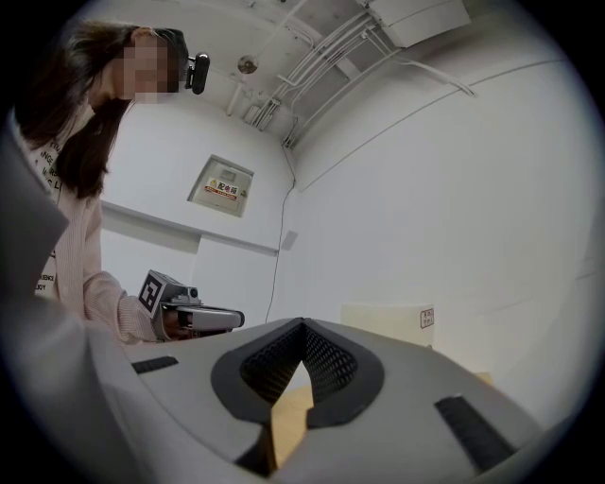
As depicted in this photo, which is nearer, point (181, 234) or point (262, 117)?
point (181, 234)

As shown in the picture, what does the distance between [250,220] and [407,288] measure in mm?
1177

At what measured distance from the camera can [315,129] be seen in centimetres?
151.4

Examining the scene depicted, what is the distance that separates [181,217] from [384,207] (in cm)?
131.8

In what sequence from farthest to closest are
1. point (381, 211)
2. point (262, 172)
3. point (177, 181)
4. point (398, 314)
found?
point (262, 172) → point (177, 181) → point (381, 211) → point (398, 314)

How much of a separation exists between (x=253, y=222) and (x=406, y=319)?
1201mm

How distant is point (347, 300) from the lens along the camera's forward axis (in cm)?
74.8

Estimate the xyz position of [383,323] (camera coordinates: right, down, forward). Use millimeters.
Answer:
(154, 155, 234)

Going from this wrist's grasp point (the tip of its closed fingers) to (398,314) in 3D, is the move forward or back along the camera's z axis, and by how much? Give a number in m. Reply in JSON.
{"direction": "forward", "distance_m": 0.103}

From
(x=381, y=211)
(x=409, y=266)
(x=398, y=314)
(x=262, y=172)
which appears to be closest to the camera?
(x=398, y=314)

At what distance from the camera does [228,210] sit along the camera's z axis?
3.578ft

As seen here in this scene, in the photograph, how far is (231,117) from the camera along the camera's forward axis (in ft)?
4.370

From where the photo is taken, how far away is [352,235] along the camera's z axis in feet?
2.739

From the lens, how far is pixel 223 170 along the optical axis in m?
1.152

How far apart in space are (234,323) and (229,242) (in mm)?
991

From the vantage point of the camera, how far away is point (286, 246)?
128.8cm

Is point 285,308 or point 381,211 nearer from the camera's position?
point 381,211

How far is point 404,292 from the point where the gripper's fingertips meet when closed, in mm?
637

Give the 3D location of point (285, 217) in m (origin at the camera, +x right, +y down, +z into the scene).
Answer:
(-0.177, -0.242, 1.338)

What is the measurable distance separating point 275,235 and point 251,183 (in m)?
0.566

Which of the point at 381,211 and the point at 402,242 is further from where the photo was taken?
the point at 381,211

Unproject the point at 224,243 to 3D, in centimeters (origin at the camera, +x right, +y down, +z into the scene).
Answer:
(-61.0, 0.1, 102.0)

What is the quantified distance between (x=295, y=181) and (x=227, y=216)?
897mm

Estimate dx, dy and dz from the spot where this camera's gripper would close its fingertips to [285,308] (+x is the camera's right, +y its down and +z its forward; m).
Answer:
(-0.151, 0.504, 1.042)

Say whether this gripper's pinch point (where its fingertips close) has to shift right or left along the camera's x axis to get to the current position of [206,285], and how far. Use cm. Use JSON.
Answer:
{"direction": "left", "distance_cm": 67.0}

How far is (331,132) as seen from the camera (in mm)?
1294

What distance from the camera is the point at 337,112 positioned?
129.4 centimetres
